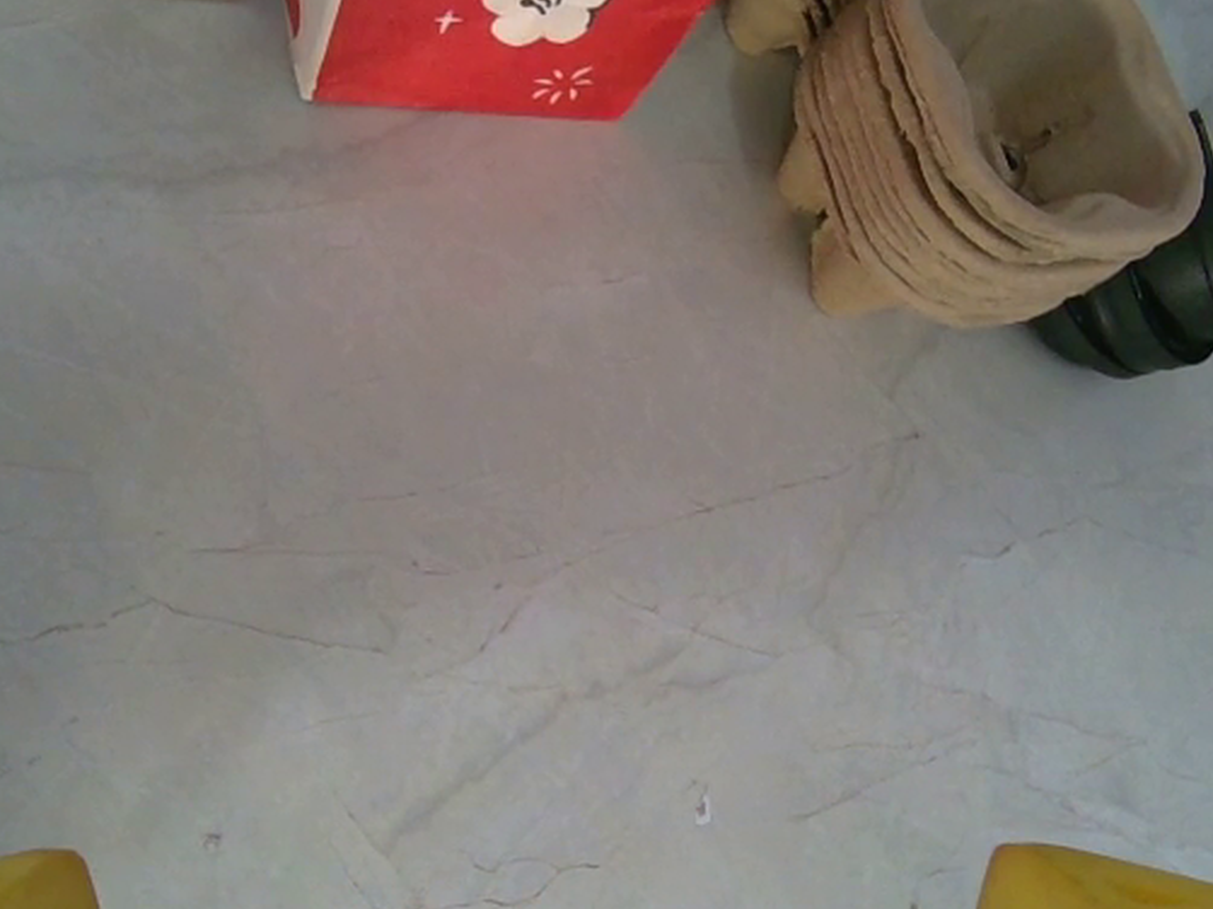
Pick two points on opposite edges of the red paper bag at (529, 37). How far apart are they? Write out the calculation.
Actual size ≈ 11.5 cm
Edges: (293, 37), (682, 37)
Size in pixels = 682 - 293 = 389 px
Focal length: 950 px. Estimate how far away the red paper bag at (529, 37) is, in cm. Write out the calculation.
Distance = focal length × actual size / size in pixels = 950 × 11.5 / 389 = 28.1 cm
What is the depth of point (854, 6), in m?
0.278
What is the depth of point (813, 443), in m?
0.325
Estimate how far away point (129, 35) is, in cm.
26.9
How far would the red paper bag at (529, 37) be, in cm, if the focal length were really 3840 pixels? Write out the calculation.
Distance = focal length × actual size / size in pixels = 3840 × 11.5 / 389 = 113.5 cm
